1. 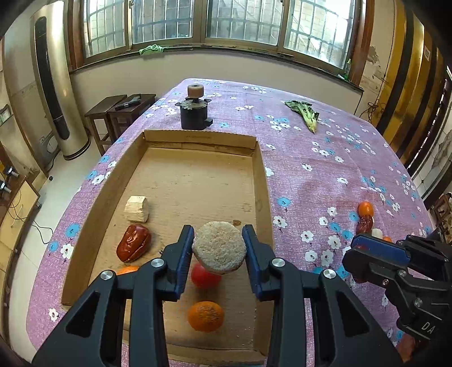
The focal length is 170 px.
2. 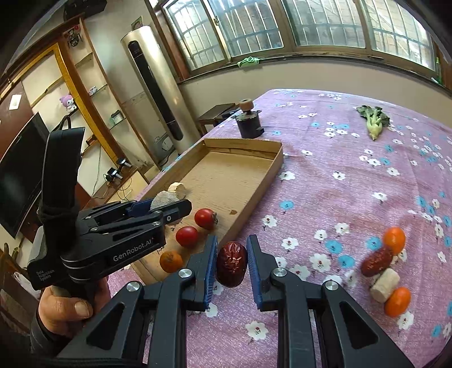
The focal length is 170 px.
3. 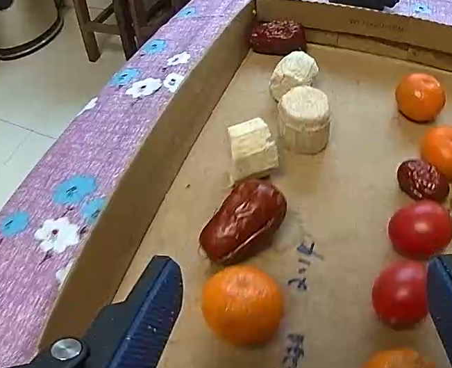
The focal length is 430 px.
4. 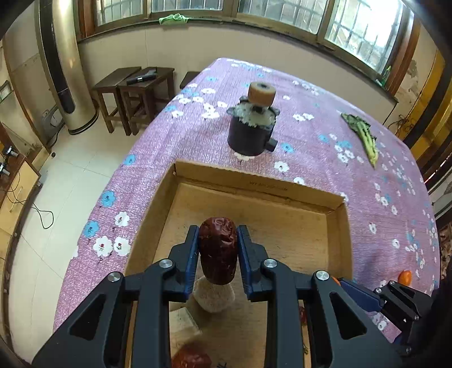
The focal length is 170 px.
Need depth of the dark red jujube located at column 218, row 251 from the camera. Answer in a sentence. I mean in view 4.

The dark red jujube located at column 218, row 251 sits 0.099 metres from the camera.

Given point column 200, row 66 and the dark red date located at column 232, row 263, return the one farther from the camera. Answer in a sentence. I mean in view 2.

Of the pair point column 200, row 66 and the dark red date located at column 232, row 263, the one farther out is point column 200, row 66.

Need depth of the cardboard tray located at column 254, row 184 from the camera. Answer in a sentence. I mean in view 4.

The distance from the camera to the cardboard tray located at column 254, row 184 comes out to 0.178 metres.

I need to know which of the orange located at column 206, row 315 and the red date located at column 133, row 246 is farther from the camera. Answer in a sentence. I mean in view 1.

Checking the orange located at column 206, row 315 against the red date located at column 133, row 246, the farther from the camera turns out to be the red date.

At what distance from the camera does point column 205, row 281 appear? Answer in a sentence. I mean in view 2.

The scene depth at point column 205, row 281 is 0.074 metres.

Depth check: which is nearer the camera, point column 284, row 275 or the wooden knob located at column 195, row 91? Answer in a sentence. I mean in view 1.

In the comparison between point column 284, row 275 and the wooden knob located at column 195, row 91, the closer to the camera is point column 284, row 275.

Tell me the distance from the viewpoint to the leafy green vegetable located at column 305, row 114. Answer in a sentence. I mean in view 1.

In camera coordinates, the leafy green vegetable located at column 305, row 114 has a depth of 0.430 metres.

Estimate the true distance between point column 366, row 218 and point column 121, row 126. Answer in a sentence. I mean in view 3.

From point column 366, row 218 to point column 121, row 126 it is 0.165 metres.

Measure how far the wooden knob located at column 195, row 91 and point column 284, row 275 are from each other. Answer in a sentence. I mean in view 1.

In the real scene, the wooden knob located at column 195, row 91 and point column 284, row 275 are separated by 0.334 metres, point to point.

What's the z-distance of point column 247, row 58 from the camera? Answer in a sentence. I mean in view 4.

The distance between the lens and point column 247, row 58 is 0.903 metres.

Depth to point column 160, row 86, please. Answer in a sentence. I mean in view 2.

Looking through the camera, point column 160, row 86 is about 1.458 metres away.

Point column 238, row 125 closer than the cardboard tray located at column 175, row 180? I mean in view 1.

nope

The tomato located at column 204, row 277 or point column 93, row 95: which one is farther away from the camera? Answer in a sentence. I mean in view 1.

Looking at the tomato located at column 204, row 277 and point column 93, row 95, the one further back is point column 93, row 95.

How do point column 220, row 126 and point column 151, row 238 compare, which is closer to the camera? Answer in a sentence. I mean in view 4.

Comparing point column 220, row 126 with point column 151, row 238, the nearer to the camera is point column 151, row 238.

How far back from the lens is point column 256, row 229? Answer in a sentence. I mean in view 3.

The photo places point column 256, row 229 at a depth of 0.205 metres.

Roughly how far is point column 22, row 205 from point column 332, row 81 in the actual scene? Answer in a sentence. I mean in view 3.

As the crow flies, point column 22, row 205 to point column 332, row 81 is 0.231 metres.

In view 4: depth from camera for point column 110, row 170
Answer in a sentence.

The camera is separated from point column 110, row 170 by 1.083 metres.

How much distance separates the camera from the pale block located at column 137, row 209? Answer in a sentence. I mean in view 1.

The range from the camera to the pale block located at column 137, row 209 is 0.183 metres.

